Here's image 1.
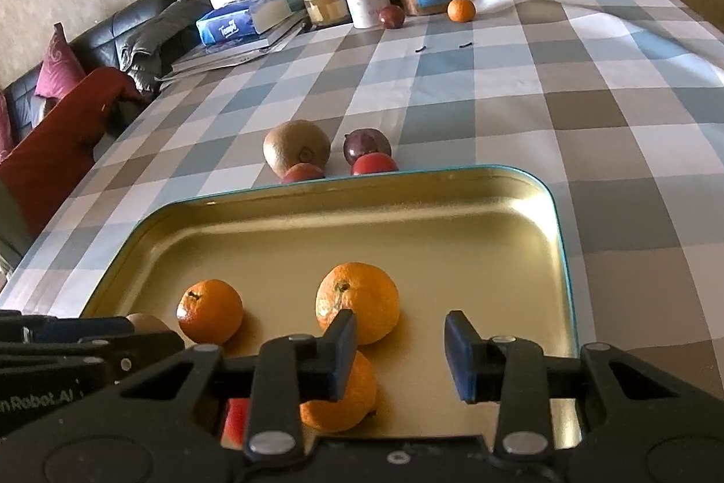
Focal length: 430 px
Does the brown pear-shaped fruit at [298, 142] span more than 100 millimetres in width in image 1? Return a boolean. False
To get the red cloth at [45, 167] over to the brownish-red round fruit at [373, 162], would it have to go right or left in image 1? right
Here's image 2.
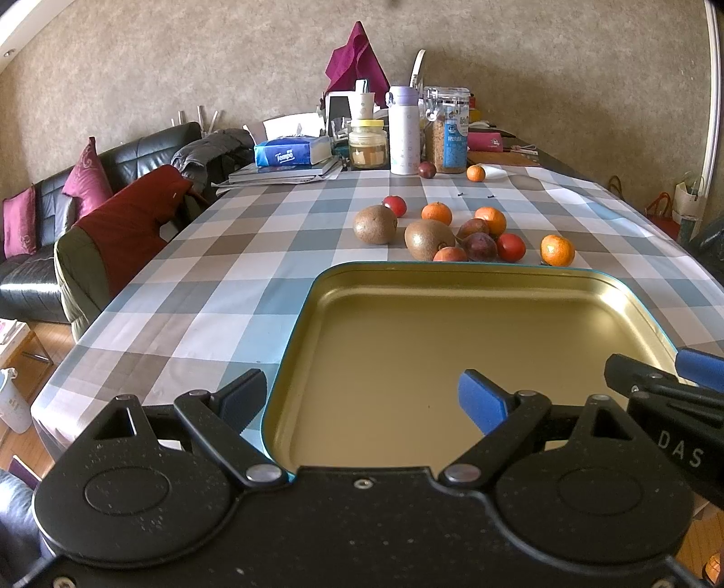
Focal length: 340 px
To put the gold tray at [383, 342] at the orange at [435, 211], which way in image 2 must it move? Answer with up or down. up
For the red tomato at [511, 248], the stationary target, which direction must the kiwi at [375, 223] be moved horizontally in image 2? right
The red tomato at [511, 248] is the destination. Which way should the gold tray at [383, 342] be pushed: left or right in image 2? right
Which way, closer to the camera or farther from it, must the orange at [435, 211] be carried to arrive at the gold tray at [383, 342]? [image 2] closer
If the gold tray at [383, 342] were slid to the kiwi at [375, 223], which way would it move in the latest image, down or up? up
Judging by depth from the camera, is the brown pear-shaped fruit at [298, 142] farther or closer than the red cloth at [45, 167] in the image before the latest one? closer
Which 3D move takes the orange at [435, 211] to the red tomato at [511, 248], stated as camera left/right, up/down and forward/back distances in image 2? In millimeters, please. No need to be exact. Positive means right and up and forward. +72, -59, -81
